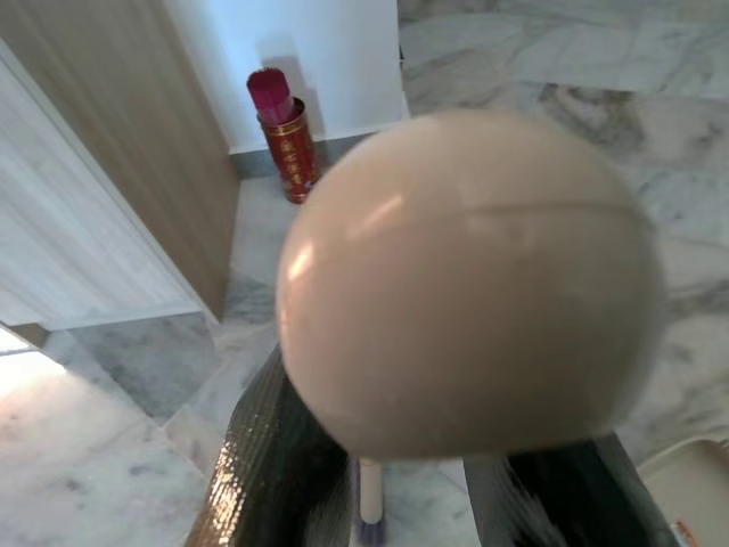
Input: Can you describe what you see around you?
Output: A large, glossy beige rounded object fills the middle of my view, with dark gripper fingers below it. Behind it is a marble-patterned floor, with a wood-grain panel on the left and a white wall at the back. A red cylindrical container with a dark pink top stands in the corner by the wall.
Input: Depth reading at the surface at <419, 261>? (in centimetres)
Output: 6.2
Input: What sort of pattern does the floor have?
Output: The floor has a grey and white veined marble pattern.
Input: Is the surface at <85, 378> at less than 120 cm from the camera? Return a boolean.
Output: True
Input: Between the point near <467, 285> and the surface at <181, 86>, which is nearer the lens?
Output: point near <467, 285>
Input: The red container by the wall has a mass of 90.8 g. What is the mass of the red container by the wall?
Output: The red container by the wall has a mass of 90.8 g.
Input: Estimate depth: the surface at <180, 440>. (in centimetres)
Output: 78.5
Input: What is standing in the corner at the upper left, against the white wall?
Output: A red cylindrical container with a dark pink top
